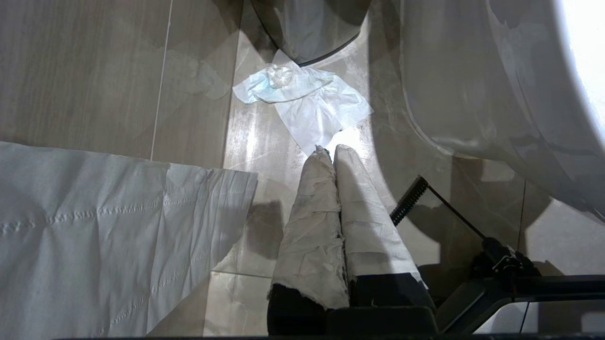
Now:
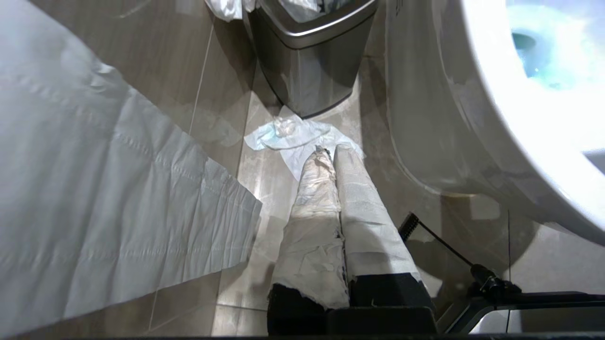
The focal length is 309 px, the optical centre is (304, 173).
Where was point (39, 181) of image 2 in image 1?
out of view
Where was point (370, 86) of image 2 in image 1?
[381, 25]
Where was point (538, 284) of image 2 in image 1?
[546, 251]
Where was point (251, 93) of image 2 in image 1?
[239, 33]
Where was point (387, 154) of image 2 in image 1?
[398, 108]
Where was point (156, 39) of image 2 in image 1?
out of view
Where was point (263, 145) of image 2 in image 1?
[256, 98]
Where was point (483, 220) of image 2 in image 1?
[498, 184]
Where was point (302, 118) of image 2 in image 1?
[300, 65]
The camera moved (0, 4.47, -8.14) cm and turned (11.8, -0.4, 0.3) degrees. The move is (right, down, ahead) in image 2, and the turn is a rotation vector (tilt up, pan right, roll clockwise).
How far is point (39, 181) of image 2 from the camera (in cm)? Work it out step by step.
Match in image 1: out of view, so can't triangulate
Depth by eye ≈ 10.8 cm
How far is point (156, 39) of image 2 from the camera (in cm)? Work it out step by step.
Match in image 1: out of view, so can't triangulate
Depth by eye ≈ 35.3 cm
